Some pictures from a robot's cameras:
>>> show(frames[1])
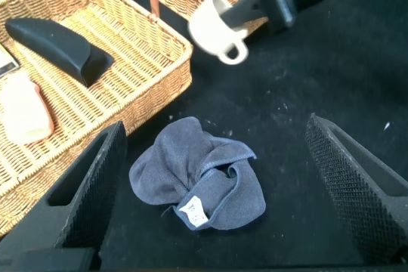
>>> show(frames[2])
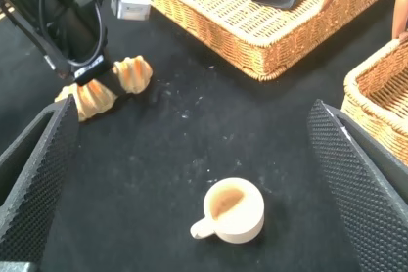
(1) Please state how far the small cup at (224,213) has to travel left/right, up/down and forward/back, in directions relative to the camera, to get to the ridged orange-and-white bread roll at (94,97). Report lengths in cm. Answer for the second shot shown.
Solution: 16 left, then 13 up, then 11 forward
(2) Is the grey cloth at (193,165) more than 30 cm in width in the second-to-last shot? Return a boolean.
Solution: False
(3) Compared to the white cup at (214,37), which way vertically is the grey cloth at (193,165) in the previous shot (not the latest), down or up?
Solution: down
